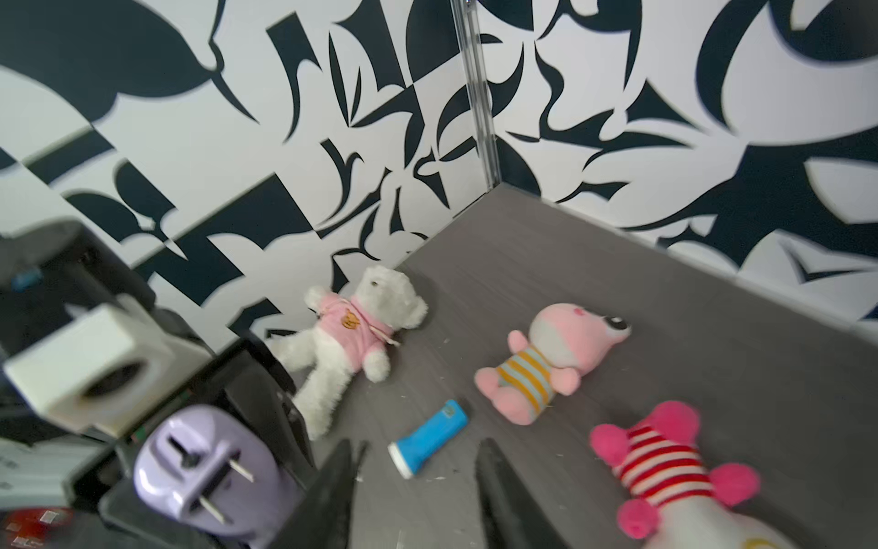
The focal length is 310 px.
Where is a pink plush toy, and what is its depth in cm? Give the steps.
Location: (574, 336)
Opposite edges: (497, 409), (589, 313)
Apparent span = sqrt((589 - 497)^2 + (409 - 313)^2) = 133 px
Real span: about 17.3 cm
Distance from the camera = focal length * real span / apparent span = 310 * 17.3 / 133 = 40.3 cm
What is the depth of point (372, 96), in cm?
59.9
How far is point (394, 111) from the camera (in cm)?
63.6
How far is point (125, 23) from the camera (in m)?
0.399
